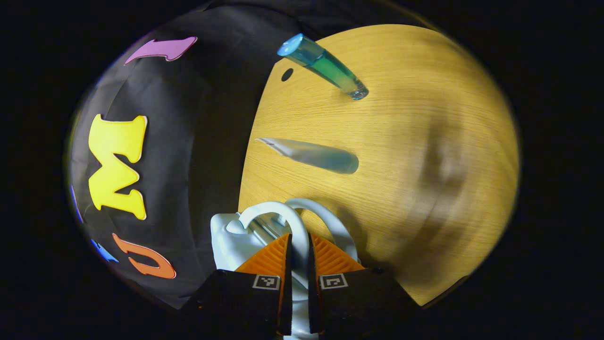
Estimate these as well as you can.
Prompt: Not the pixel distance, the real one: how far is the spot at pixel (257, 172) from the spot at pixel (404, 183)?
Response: 318 mm

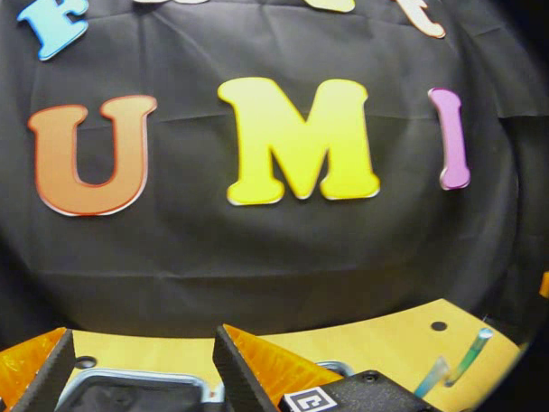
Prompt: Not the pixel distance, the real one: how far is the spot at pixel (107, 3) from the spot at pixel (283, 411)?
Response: 926 mm

